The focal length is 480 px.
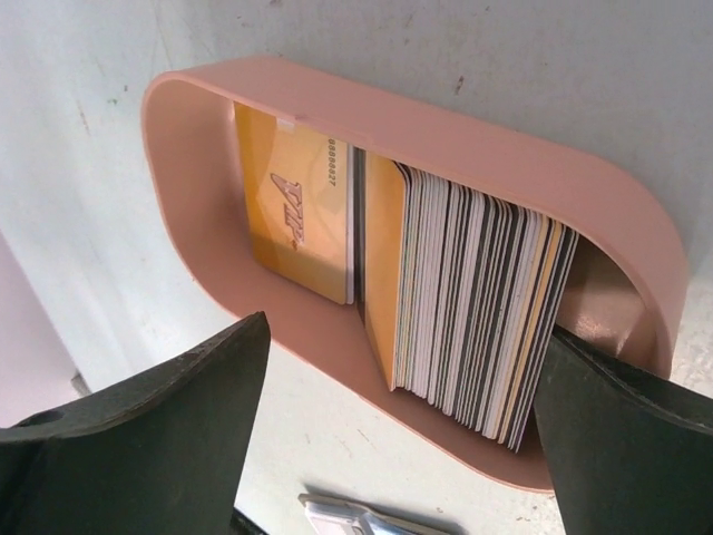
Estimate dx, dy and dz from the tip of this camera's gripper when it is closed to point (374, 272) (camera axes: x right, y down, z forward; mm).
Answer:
(-6, -15, 13)

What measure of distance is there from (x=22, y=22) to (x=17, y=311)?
489 millimetres

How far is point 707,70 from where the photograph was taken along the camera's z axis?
0.333 ft

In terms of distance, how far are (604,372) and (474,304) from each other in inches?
1.70

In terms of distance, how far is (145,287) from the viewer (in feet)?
1.269

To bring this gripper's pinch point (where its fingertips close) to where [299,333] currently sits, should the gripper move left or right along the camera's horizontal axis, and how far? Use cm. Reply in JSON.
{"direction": "left", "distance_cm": 3.5}

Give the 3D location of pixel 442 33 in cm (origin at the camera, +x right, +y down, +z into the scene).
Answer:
(2.5, -6.8, 13.8)

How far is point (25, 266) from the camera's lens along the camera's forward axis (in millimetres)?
602

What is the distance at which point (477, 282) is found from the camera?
0.410 ft

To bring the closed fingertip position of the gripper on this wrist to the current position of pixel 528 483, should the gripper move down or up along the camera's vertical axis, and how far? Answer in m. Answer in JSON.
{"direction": "down", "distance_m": 0.049}

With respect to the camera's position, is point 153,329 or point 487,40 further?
point 153,329

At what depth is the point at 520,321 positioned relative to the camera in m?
0.121

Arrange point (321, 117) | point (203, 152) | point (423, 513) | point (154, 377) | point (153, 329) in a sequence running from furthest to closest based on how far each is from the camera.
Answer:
point (153, 329)
point (423, 513)
point (203, 152)
point (321, 117)
point (154, 377)

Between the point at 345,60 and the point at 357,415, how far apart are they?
190 mm

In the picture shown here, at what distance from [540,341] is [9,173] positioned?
0.509 meters

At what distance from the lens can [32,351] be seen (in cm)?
70.4

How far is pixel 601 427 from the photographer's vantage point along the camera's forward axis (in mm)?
88

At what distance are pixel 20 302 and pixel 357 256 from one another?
65.6 centimetres

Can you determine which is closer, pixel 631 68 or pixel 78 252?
pixel 631 68

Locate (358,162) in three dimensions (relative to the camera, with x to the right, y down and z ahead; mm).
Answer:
(1, -35, 160)

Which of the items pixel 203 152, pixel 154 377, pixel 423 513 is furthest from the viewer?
pixel 423 513

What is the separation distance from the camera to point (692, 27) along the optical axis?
3.92 inches

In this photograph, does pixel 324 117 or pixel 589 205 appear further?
pixel 324 117

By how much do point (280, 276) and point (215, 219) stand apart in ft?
0.127

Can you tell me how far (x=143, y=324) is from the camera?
43.6 cm

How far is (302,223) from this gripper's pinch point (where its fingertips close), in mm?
66

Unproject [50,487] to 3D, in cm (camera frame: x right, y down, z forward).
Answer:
(-3.5, 2.6, 5.9)
